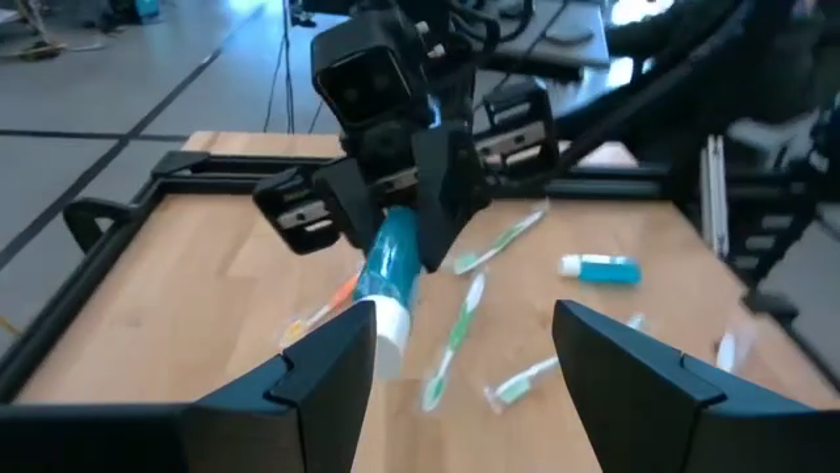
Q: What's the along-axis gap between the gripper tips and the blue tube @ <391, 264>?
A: Approximately 61mm.
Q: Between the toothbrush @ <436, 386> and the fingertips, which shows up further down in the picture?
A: The toothbrush @ <436, 386>.
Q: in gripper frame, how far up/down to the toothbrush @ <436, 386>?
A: 192mm down.
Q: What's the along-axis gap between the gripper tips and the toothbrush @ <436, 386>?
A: Approximately 210mm.
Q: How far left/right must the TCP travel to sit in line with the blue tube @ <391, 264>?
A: 23mm to the left.
